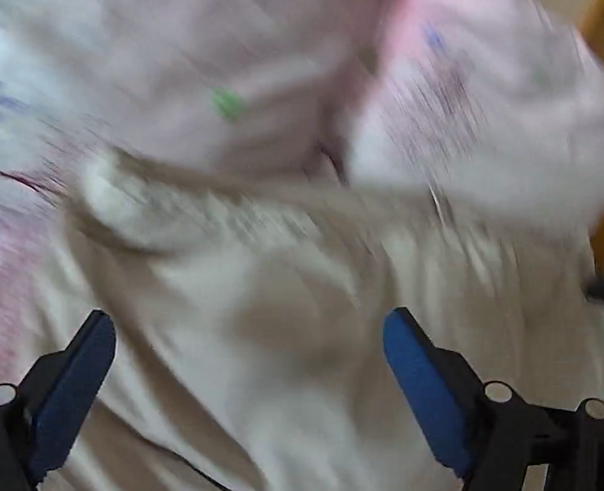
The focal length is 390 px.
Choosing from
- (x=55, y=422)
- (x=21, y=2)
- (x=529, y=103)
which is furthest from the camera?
(x=529, y=103)

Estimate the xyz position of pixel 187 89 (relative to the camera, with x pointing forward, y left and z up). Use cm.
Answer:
(25.9, 8.3, 11.5)

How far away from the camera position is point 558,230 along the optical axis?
47.6 centimetres

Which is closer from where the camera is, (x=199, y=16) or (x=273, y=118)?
(x=199, y=16)

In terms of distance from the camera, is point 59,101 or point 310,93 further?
point 310,93

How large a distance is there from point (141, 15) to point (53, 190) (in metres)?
0.15

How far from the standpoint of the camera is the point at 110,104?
0.784ft

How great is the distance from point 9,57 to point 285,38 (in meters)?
0.22

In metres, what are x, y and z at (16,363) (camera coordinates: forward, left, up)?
(0.194, 0.182, -0.083)

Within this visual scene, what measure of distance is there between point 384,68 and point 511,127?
159 millimetres

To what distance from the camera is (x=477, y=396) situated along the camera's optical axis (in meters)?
0.08

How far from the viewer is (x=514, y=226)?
17.70 inches

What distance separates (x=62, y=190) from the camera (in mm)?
253

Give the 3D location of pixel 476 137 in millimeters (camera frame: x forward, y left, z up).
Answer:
(379, -192, 112)

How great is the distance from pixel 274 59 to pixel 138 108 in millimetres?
114

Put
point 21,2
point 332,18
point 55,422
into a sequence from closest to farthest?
1. point 55,422
2. point 21,2
3. point 332,18

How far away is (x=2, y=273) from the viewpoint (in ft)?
0.75

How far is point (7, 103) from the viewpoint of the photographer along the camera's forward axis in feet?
0.68

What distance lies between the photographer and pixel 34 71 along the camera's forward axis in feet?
0.68

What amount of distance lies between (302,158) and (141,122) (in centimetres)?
15.9

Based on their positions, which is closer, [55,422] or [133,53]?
[55,422]

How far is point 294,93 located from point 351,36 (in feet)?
0.28

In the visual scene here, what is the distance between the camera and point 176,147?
274 millimetres
